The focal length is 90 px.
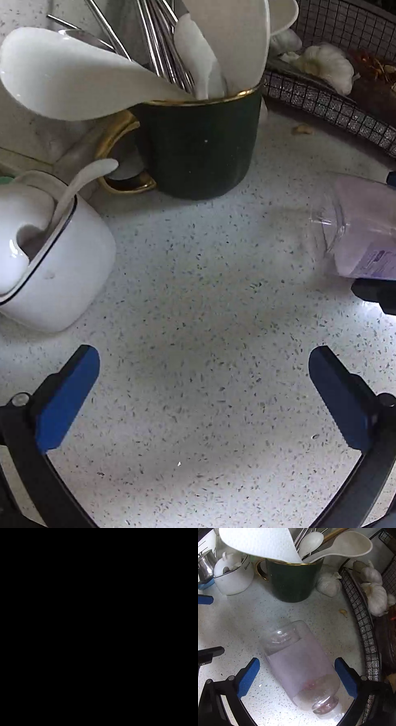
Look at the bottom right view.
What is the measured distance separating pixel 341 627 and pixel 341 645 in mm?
39

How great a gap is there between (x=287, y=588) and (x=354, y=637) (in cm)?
17.3

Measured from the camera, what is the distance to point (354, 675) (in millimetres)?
63

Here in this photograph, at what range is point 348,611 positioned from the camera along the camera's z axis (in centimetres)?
20.2

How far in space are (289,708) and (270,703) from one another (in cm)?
3.5

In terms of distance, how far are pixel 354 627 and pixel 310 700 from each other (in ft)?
0.581

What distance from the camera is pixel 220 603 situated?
18.7 centimetres

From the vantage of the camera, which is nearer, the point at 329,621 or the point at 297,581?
the point at 297,581

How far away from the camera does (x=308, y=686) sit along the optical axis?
12.3 centimetres

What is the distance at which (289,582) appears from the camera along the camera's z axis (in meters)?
0.141

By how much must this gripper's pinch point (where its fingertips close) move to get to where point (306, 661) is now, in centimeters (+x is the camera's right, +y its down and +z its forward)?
(1.3, 1.2, 1.5)

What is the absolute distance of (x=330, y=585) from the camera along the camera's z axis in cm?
18.9

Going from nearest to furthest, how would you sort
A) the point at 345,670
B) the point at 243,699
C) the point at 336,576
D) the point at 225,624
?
the point at 345,670
the point at 243,699
the point at 225,624
the point at 336,576

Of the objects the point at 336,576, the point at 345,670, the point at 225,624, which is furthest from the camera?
the point at 336,576

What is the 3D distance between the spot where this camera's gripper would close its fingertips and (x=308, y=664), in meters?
0.027

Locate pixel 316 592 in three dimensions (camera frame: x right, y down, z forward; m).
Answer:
(0.048, -0.086, 0.214)

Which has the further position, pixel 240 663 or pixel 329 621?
pixel 329 621

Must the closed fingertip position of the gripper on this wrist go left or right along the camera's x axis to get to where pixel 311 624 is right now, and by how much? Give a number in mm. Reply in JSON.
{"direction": "right", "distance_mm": 26}

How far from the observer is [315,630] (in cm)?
17.4

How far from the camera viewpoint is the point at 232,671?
12.8 cm

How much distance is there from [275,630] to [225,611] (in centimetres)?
14.6

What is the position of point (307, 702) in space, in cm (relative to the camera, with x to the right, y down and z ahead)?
(1.6, 11.9, 11.2)

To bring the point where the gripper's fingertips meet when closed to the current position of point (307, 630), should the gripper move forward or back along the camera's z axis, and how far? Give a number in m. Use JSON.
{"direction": "forward", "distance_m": 0.039}

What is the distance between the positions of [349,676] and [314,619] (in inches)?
5.24

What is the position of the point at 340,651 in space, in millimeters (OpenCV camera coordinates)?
(84, 47, 163)

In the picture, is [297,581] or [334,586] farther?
[334,586]

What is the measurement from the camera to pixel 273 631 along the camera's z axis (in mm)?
165
